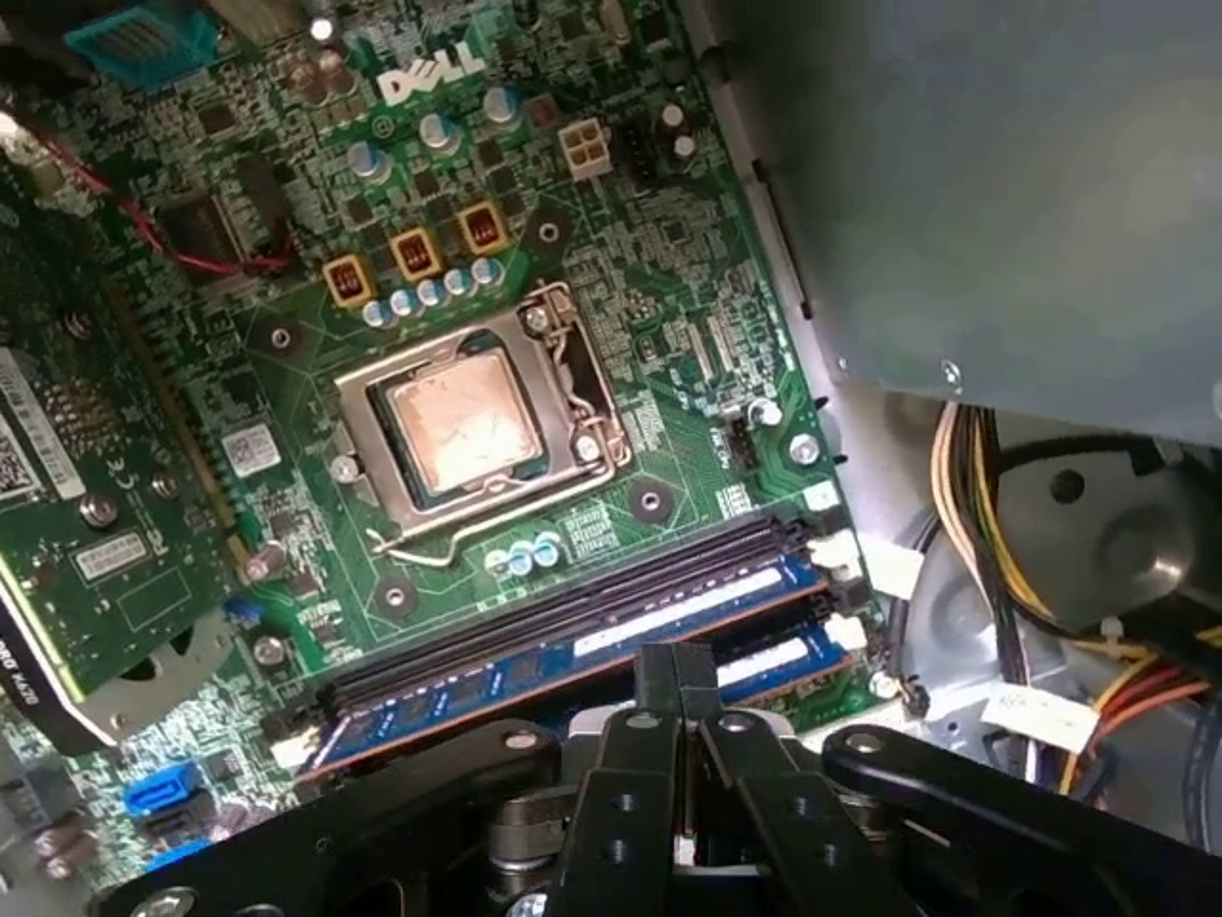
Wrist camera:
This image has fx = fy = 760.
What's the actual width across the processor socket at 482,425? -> ~2.0 in
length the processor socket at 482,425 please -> ~2.8 in
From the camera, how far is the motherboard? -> ~7.6 in
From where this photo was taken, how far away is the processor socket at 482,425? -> ~7.7 in
